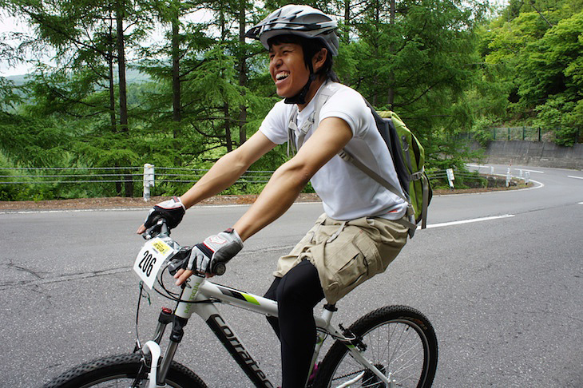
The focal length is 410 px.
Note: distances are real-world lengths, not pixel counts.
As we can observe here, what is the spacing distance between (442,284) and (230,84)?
1034cm

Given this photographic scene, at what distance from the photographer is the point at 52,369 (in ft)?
8.99

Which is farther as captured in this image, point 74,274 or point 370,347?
point 74,274

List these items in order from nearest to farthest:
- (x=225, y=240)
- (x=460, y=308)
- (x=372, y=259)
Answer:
(x=225, y=240) → (x=372, y=259) → (x=460, y=308)

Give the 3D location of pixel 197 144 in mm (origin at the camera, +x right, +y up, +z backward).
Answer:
(-3806, 2024, -16500)

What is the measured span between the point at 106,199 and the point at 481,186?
2180cm

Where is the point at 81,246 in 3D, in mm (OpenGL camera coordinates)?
(-2969, -741, -5762)

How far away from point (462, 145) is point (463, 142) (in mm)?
233

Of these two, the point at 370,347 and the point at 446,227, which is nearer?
the point at 370,347

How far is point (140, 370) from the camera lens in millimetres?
1593

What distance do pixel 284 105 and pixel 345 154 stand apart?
0.55 m

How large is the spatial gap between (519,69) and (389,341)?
48.9 meters

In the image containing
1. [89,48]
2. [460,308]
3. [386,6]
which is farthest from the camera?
[386,6]

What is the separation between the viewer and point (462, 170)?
835 inches

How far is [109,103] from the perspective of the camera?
616 inches

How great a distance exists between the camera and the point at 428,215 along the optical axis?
972cm

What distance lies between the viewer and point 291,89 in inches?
76.0

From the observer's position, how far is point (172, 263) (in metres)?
1.46

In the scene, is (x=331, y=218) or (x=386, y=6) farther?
(x=386, y=6)

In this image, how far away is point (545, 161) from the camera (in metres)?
38.2

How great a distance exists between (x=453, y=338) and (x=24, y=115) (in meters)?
14.0

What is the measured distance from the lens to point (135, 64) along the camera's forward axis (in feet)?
49.1

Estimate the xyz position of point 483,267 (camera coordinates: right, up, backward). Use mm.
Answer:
(2606, -1002, -5520)
